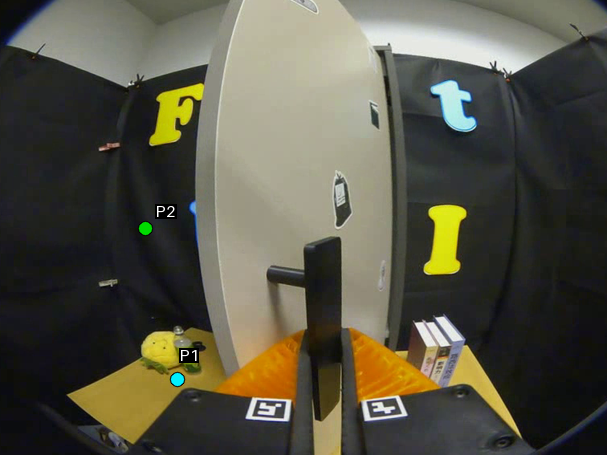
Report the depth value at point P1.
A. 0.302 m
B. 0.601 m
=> B
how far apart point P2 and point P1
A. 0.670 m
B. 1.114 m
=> A
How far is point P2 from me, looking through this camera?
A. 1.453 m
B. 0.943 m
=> B
